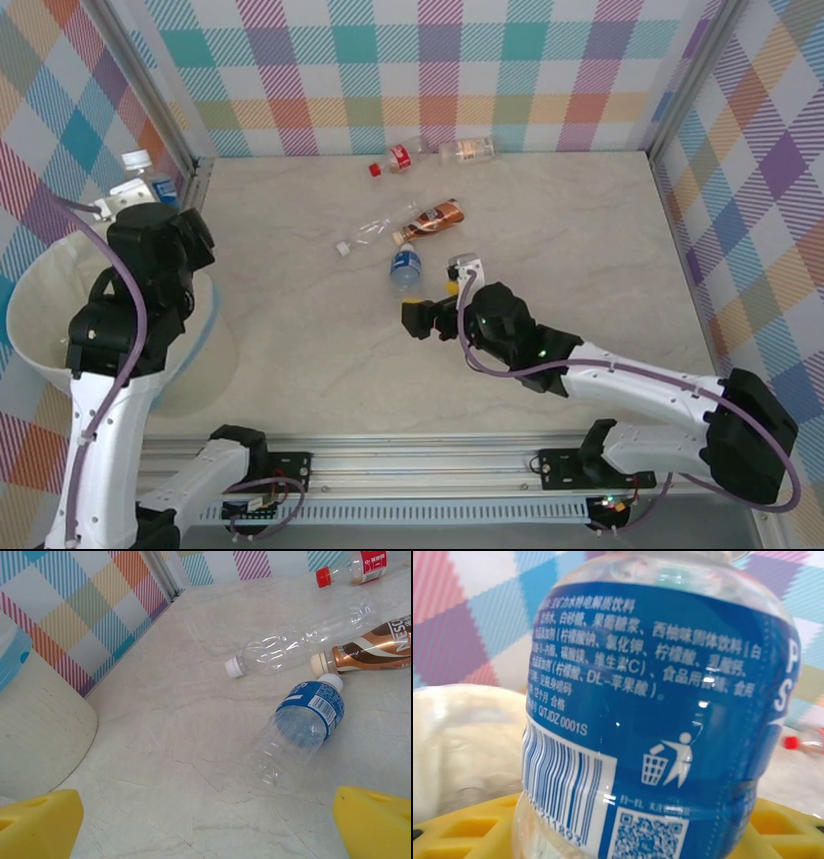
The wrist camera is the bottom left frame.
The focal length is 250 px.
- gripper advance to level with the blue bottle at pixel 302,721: 14.9 cm
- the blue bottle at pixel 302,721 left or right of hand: Right
